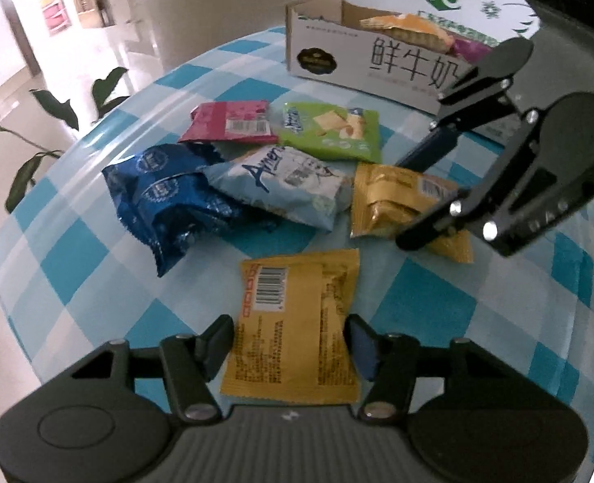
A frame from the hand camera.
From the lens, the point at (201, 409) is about 5.9cm away.
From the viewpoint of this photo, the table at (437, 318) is 16.2cm away.
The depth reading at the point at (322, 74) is 28.3cm.
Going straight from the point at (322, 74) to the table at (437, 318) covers 25.6cm.
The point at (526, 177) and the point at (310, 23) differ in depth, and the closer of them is the point at (526, 177).
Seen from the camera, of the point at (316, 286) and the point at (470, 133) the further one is the point at (470, 133).
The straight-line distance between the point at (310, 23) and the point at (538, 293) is 30.3cm.
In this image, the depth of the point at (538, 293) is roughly 16.6cm.
